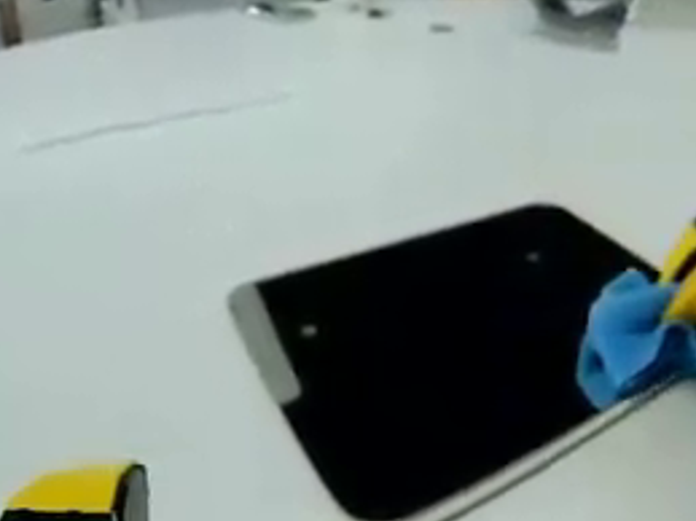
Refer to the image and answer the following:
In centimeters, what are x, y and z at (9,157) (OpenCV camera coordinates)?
(-33.6, -9.1, 48.1)

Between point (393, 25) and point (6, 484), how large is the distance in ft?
2.99

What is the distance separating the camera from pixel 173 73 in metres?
0.67

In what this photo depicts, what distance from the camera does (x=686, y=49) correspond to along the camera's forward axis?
0.91 metres

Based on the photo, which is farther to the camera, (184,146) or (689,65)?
(689,65)

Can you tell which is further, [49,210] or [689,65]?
[689,65]

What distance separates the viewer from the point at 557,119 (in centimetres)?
53.6

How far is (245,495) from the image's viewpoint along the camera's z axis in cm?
20.6

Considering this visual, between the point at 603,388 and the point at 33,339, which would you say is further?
the point at 33,339

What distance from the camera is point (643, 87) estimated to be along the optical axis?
659mm

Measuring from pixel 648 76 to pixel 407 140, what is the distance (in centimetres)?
46.8

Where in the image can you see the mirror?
(423, 347)

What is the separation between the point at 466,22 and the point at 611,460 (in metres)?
0.91

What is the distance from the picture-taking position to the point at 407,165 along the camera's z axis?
1.459 ft

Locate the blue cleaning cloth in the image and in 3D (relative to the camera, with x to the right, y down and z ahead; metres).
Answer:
(681,342), at (0.153, 0.041, 0.231)

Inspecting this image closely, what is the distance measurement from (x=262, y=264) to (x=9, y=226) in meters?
0.21

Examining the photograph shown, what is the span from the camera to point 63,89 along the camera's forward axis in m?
0.66

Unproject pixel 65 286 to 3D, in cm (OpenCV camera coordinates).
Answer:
(-17.2, 1.8, 31.7)

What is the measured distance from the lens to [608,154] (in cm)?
46.6
